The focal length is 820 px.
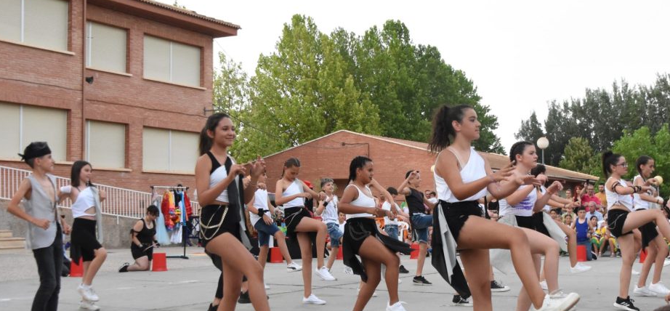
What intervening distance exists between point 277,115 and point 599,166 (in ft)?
94.5

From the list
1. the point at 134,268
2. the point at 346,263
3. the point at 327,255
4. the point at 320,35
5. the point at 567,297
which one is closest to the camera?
the point at 567,297

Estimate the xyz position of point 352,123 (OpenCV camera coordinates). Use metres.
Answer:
(1.06, -1.96, 50.88)

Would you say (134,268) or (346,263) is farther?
(134,268)

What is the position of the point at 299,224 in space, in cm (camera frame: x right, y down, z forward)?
(-47, 91, 1068)

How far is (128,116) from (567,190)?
30.7 meters

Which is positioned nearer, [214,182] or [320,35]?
[214,182]

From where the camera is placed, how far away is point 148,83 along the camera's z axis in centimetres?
2907

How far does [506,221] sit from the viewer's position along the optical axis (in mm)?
8777

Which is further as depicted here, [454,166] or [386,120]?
[386,120]

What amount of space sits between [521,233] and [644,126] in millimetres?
69256

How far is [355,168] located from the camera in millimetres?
8966

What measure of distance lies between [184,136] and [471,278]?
25966mm

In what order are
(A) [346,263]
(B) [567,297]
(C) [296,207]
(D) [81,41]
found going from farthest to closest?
1. (D) [81,41]
2. (C) [296,207]
3. (A) [346,263]
4. (B) [567,297]

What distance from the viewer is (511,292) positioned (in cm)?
1064

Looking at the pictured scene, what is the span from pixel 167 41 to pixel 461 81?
3964 centimetres

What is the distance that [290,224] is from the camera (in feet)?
35.7

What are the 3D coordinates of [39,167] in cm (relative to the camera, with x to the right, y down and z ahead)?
(-261, 11, 723)

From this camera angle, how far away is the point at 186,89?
30.5m

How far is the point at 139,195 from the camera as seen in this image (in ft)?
86.7

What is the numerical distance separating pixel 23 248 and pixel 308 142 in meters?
29.3

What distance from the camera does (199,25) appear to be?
30.5 meters

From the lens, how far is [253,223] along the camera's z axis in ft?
43.0
